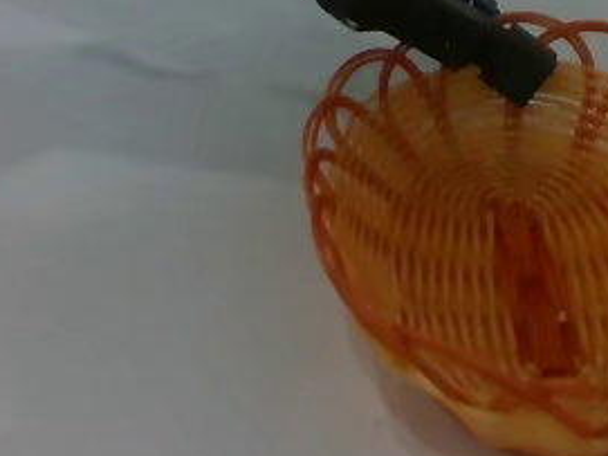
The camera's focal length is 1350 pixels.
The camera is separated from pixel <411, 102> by 41.8 cm.
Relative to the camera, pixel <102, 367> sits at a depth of 36.9 cm.
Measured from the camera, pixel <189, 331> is 38.0 cm away.
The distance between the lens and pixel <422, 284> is 37.7 cm.
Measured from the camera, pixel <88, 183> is 44.0 cm away.
